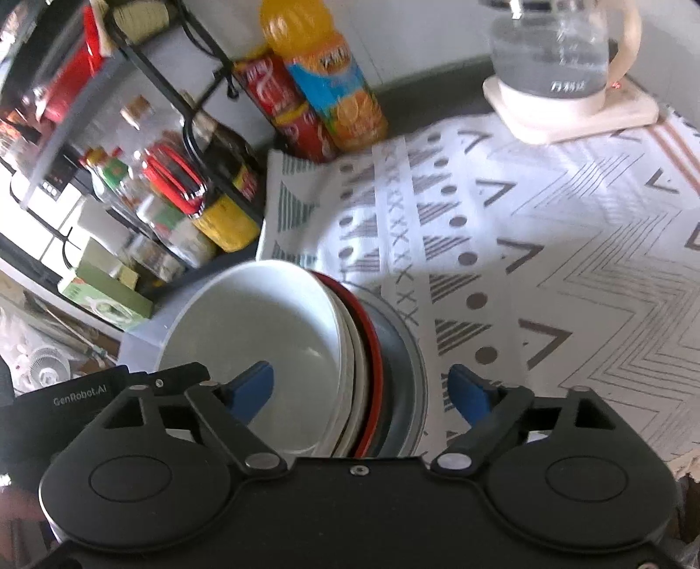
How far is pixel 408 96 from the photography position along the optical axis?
16.53 inches

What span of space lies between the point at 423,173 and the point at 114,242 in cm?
47.9

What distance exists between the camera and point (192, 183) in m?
0.34

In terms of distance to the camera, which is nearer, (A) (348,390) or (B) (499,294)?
(A) (348,390)

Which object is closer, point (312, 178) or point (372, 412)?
point (372, 412)

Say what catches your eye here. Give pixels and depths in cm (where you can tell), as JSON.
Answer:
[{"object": "glass kettle", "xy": [560, 57]}, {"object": "grey bowl", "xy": [403, 372], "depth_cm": 21.6}, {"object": "orange drink bottle", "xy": [328, 75], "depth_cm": 32.8}]

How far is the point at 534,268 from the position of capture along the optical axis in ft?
0.83

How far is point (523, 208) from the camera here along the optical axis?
284 millimetres

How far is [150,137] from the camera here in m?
0.28

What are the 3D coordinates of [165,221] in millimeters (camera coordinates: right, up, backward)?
(-280, 98, -403)

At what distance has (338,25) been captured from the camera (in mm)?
339

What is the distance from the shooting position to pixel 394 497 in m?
0.05

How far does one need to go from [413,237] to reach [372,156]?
158 millimetres

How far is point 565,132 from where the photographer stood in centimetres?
28.1

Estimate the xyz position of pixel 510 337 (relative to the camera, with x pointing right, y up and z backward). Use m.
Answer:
(0.120, -0.038, -0.238)

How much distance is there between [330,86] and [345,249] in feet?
0.67

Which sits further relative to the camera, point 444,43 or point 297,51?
point 444,43

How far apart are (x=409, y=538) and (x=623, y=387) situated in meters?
0.24
